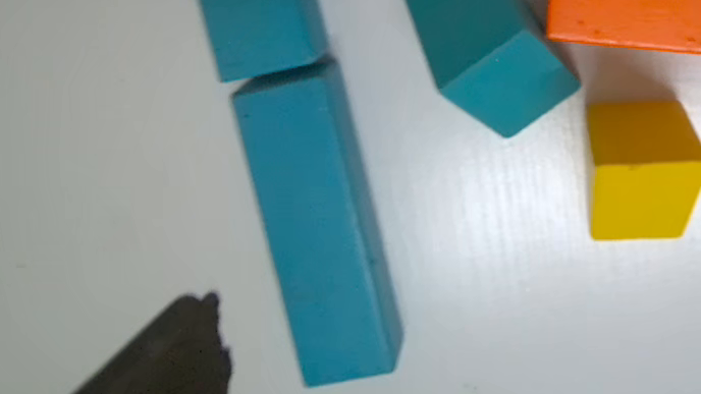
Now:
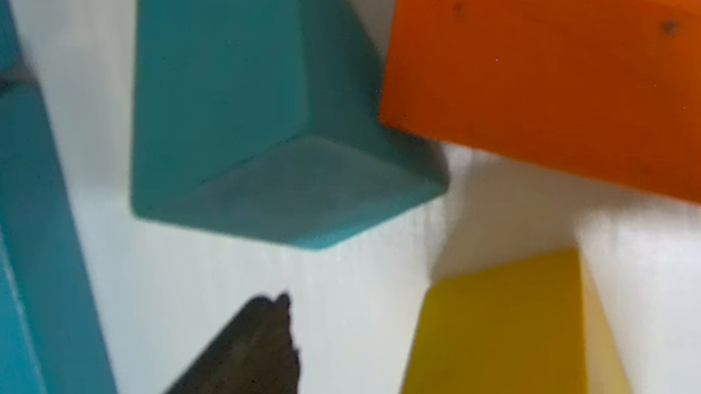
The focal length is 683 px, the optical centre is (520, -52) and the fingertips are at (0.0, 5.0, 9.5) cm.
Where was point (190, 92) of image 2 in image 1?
[449, 29]
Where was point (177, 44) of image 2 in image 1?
[435, 10]
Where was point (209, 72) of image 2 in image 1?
[458, 17]
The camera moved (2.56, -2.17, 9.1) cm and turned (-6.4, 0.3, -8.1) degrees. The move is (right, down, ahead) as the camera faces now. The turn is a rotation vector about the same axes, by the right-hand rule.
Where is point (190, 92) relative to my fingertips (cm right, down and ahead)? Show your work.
In image 1: (449, 29)
Lens distortion: small
With the camera's turn undone = (449, 29) rotated by (6.4, -0.3, 8.1) degrees = (441, -58)
Disparity in x = 441 - 190 = 251 px
Pixels from centre = 441 - 520 = -79 px
Depth = (focal length × move right - pixels from centre × move ahead) / disparity = (683 × 2.56 - (-79) × 9.1) / 251 = (1748.48 - (-718.9)) / 251 = 2467.38 / 251 = 9.8 cm
Right of the camera ≈ -4.8 cm
Down from the camera ≈ 1.9 cm
Offset = (right, down, depth) - fingertips = (-4.8, 1.9, 9.8) - (0.0, 5.0, 9.5) = (-4.8, -3.1, 0.3) cm
Would closing now pinch that exact spot? no
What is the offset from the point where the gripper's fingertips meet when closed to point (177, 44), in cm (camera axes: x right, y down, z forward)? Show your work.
In image 1: (435, 10)
Lens distortion: small
With the camera's turn undone = (435, 10) rotated by (6.4, -0.3, 8.1) degrees = (429, -79)
Disparity in x = 429 - 177 = 252 px
Pixels from centre = 429 - 520 = -91 px
Depth = (focal length × move right - pixels from centre × move ahead) / disparity = (683 × 2.56 - (-91) × 9.1) / 252 = (1748.48 - (-828.1)) / 252 = 2576.58 / 252 = 10.2 cm
Right of the camera = (x - centre x) × depth / focal length = (177 - 520) × 10.2 / 683 = -5.1 cm
Down from the camera = (y - centre y) × depth / focal length = (44 - (-52)) × 10.2 / 683 = 1.4 cm
Offset = (right, down, depth) - fingertips = (-5.1, 1.4, 10.2) - (0.0, 5.0, 9.5) = (-5.1, -3.6, 0.7) cm
Would closing now pinch that exact spot? no
